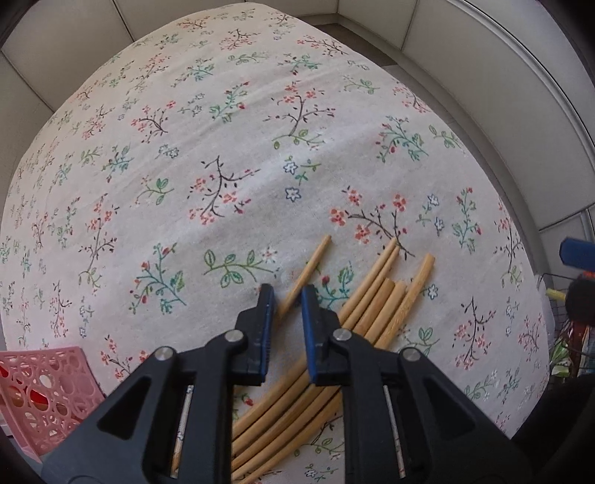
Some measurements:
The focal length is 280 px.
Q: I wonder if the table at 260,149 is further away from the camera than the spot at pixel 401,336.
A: yes
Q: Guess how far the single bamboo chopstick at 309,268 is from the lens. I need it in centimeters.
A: 12.8 centimeters
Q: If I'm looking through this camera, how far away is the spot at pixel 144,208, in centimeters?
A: 14.7 centimeters
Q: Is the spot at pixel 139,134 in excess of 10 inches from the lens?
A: no
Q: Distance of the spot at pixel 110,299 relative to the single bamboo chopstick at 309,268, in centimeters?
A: 14.5 centimeters
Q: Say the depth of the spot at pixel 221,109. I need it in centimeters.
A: 16.7 centimeters
